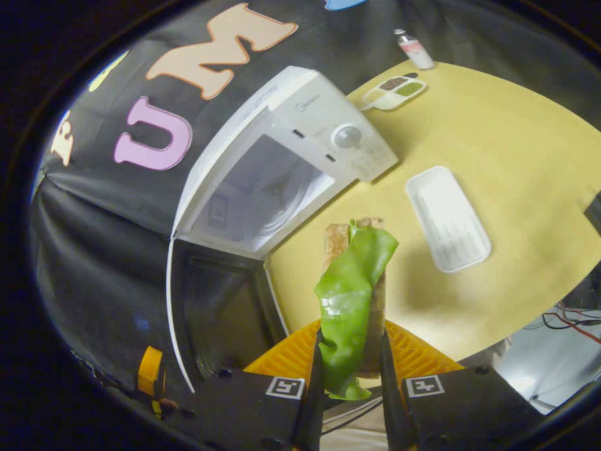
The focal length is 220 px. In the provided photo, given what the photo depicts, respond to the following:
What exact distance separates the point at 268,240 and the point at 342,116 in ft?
1.127

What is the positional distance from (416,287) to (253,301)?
0.322 m

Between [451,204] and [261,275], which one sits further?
[261,275]

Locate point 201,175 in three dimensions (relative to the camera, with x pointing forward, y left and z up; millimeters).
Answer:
(325, 172, 96)

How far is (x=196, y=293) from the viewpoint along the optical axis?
348mm

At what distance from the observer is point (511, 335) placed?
0.409ft

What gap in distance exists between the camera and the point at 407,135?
0.356m

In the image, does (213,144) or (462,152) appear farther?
(213,144)

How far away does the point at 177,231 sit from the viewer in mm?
393

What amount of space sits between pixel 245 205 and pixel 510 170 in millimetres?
617

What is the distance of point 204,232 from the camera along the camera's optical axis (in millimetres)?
434

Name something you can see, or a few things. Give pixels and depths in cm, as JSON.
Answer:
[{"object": "food", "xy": [352, 297], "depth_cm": 10.4}, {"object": "desk", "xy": [508, 124], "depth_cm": 19.1}]

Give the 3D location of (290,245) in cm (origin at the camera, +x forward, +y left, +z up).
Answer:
(49.4, 2.5, -5.1)

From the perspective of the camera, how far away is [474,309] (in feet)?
0.600

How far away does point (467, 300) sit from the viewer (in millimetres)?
195

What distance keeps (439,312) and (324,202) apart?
1.042 ft

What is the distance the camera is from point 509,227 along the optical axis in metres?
0.179
